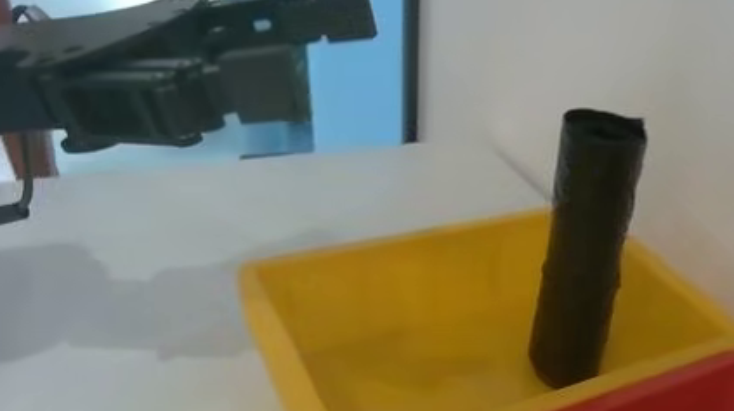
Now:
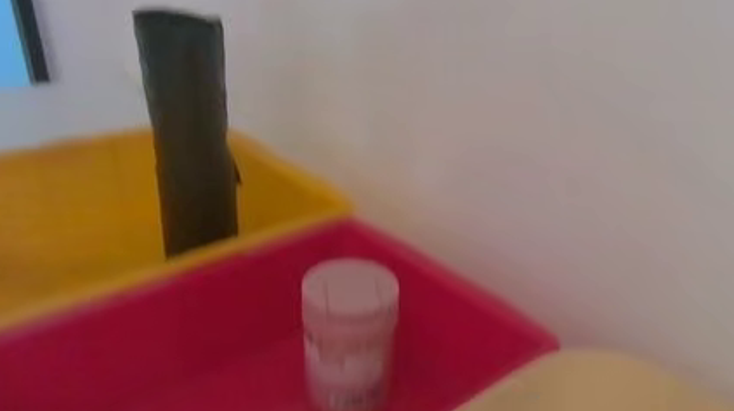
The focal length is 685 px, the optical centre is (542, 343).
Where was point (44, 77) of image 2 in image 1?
[413, 136]
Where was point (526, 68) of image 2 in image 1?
out of view
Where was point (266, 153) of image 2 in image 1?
[641, 255]
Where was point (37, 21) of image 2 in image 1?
[421, 86]
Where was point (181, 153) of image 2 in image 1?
[575, 265]
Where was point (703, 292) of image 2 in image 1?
out of view
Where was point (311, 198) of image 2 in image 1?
[691, 317]
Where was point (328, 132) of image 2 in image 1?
[709, 237]
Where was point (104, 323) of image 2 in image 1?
out of view
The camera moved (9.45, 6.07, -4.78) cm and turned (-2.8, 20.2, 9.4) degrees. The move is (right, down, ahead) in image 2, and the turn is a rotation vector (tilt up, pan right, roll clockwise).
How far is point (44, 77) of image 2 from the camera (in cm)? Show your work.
Same point in image 1: (413, 136)
Lens distortion: too large to triangulate
Estimated depth ≈ 83.4 cm
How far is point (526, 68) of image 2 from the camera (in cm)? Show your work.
Same point in image 1: out of view, so can't triangulate
Estimated depth ≈ 38.2 cm
